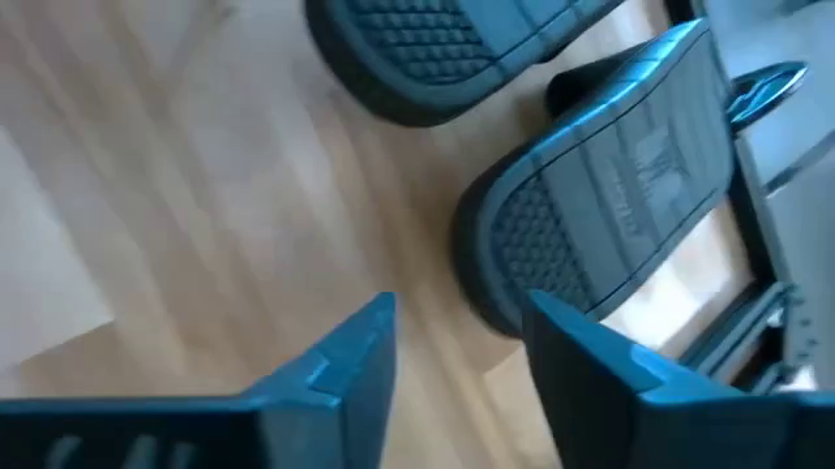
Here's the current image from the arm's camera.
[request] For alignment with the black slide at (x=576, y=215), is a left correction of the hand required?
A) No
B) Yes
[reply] A)
